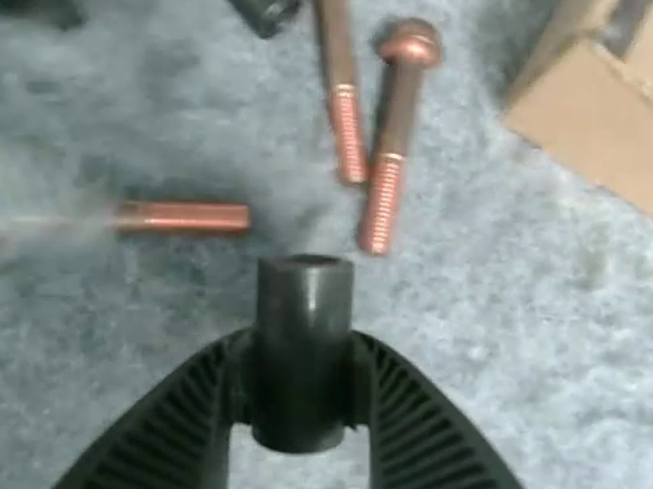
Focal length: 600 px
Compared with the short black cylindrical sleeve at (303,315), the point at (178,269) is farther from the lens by 2 inches.
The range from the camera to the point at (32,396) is 6 inches.
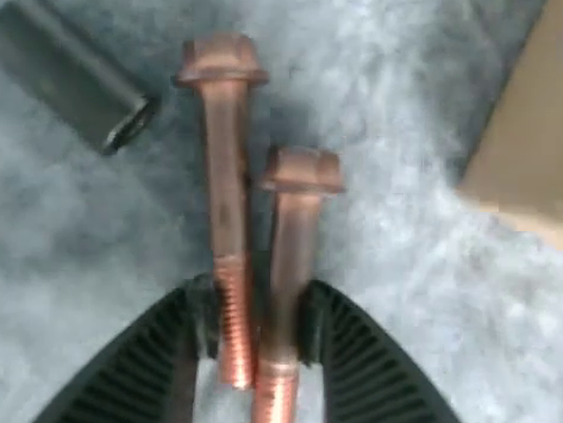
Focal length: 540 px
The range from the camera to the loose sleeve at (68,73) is 4 inches.
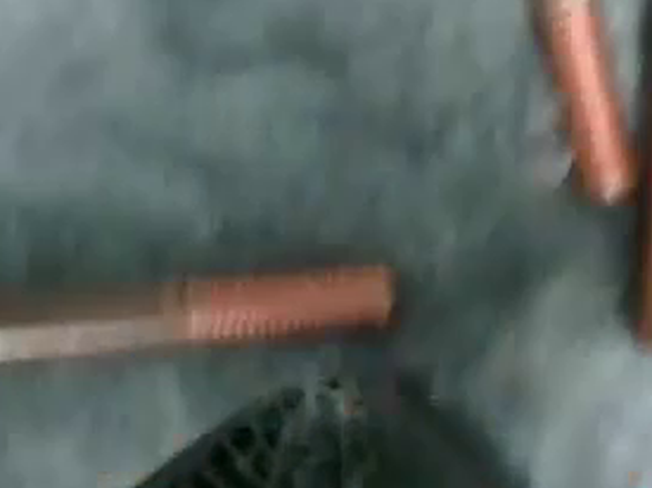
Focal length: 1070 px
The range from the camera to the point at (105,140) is 6 inches.
